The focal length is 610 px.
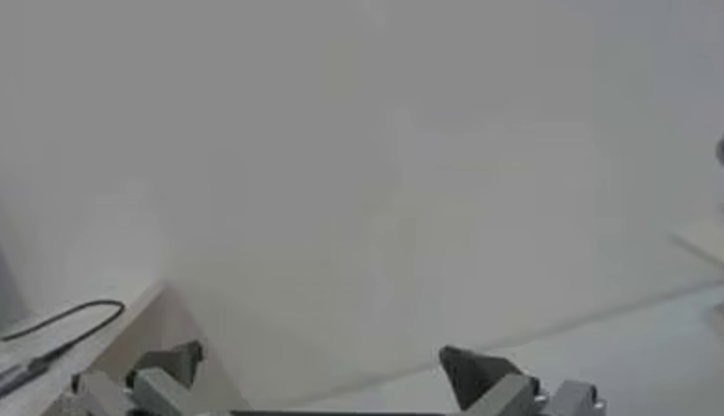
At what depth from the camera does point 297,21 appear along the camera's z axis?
0.659m

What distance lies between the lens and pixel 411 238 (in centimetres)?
69.4

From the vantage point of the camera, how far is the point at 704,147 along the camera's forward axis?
0.660 metres

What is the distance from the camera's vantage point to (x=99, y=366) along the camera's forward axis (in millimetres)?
744

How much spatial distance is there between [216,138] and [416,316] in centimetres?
30.6

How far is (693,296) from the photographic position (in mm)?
672

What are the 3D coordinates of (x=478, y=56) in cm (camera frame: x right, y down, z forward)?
(12.0, -15.9, 65.5)

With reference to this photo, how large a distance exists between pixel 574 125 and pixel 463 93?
12.0 centimetres

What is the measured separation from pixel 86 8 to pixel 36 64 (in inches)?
3.61

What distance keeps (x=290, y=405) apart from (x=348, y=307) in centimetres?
14.6

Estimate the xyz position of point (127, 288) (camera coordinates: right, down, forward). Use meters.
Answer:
(-0.279, 0.096, 0.699)

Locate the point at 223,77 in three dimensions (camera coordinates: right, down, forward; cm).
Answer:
(-15.6, -14.7, 67.4)

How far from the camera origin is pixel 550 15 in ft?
2.113

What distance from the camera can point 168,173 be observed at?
697 millimetres

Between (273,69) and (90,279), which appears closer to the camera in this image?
(273,69)

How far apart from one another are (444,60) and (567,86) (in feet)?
0.422

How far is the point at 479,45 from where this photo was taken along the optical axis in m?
0.654

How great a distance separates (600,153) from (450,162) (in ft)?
0.507

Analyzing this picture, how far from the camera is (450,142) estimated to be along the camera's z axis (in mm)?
673

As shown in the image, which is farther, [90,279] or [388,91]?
[90,279]
